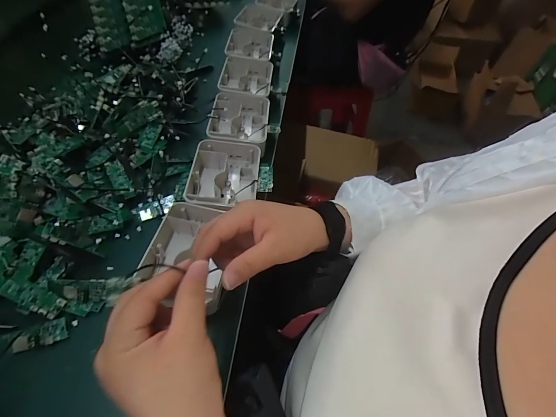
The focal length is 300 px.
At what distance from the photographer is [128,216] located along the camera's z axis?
414 millimetres

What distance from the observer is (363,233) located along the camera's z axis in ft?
1.112

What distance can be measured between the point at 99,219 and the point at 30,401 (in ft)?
0.667

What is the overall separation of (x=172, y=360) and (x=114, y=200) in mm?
291

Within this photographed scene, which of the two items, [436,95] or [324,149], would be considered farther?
[436,95]

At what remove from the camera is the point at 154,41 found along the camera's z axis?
0.613m

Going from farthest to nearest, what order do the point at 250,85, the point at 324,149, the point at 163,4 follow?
1. the point at 324,149
2. the point at 163,4
3. the point at 250,85

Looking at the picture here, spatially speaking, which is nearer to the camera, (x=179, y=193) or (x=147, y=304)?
(x=147, y=304)

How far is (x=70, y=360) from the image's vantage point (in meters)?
0.325

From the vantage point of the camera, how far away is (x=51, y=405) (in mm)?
305

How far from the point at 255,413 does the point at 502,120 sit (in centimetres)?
183.9

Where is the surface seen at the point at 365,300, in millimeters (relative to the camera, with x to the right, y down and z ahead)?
(78, 82, 267)

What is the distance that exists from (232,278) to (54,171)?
273 millimetres

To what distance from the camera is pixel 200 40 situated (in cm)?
68.4

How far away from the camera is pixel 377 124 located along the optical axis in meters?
1.623

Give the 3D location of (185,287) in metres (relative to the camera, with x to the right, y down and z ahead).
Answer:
(-0.071, 0.060, 0.228)

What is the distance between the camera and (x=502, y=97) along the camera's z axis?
150.8 centimetres

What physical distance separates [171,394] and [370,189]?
295mm

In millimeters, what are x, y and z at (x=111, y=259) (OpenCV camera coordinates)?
(-220, 67, 394)

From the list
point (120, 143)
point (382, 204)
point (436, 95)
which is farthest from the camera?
point (436, 95)

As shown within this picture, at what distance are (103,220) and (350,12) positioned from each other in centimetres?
99.5

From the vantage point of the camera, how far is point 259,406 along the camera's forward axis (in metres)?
0.224

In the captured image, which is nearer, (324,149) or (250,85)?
(250,85)
